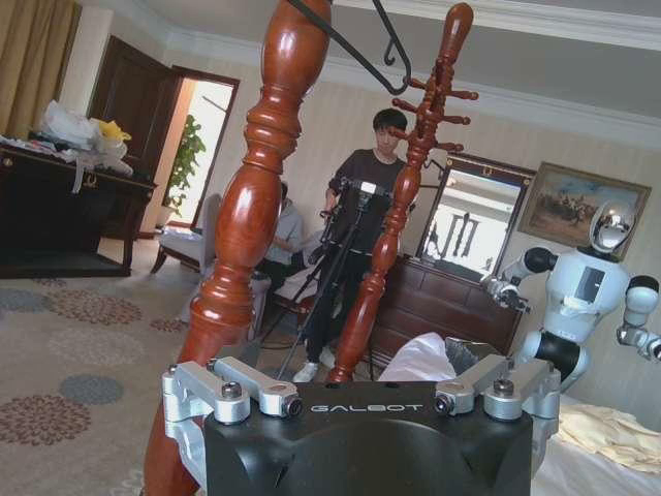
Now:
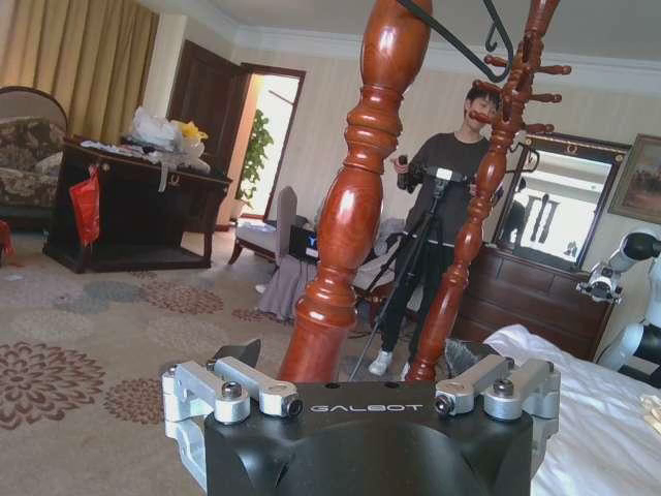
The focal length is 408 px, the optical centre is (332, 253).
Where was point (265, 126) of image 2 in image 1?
[197, 133]
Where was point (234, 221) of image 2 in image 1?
[160, 229]
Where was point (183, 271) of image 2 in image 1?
[98, 279]
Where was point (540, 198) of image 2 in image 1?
[462, 217]
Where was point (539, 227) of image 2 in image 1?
[461, 244]
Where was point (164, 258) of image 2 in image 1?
[77, 265]
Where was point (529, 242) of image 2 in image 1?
[451, 257]
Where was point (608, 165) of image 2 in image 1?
[518, 188]
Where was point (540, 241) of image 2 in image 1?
[461, 256]
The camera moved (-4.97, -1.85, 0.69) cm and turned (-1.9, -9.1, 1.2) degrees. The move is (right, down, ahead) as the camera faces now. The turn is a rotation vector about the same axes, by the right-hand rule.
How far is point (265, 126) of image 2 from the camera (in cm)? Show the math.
In image 1: (197, 133)
Lens distortion: small
Without the rotation = (197, 133) rotated by (1.9, 9.1, -1.2) degrees = (262, 125)
Disparity in x = 262 - 265 = -3 px, too small to triangulate
Depth ≈ 535.6 cm
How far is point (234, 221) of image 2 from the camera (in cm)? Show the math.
In image 1: (160, 229)
Lens distortion: small
Without the rotation = (160, 229) rotated by (1.9, 9.1, -1.2) degrees = (231, 220)
Disparity in x = 231 - 234 = -3 px, too small to triangulate
Depth ≈ 580.3 cm
